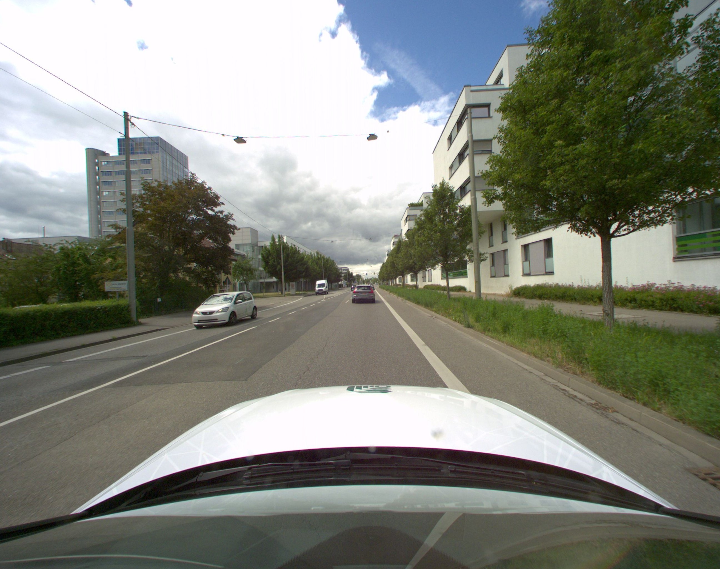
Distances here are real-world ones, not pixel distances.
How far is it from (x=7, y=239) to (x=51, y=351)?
176 feet

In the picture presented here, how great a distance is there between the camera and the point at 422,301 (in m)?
15.9

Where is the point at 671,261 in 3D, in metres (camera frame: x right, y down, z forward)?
(11.82, -0.83, 10.38)

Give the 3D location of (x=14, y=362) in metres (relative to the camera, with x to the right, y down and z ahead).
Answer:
(-9.09, 2.04, 6.99)

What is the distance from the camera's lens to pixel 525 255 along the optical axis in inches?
806

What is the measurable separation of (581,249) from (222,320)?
18657 millimetres

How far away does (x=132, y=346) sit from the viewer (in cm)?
811

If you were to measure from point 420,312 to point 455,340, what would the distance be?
668 centimetres

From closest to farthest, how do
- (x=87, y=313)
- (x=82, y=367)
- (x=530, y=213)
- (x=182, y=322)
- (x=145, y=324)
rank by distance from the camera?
1. (x=82, y=367)
2. (x=530, y=213)
3. (x=87, y=313)
4. (x=145, y=324)
5. (x=182, y=322)

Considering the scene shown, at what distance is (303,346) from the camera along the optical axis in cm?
660

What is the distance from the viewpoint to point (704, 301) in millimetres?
8105

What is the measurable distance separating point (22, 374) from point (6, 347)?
14.8 ft

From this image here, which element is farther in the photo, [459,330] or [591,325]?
[459,330]

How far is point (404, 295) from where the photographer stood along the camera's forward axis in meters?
24.5

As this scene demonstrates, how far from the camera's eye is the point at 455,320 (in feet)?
32.3

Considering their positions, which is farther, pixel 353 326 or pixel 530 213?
pixel 353 326

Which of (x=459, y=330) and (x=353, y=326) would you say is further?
(x=353, y=326)

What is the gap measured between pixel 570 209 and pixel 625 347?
3.71 meters

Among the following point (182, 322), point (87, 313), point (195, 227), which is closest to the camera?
point (87, 313)

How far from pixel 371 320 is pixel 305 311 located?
6.73 m

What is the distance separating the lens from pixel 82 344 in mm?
8747

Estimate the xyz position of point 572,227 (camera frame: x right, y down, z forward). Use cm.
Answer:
(432, -113, 561)

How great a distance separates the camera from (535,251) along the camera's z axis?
62.0ft
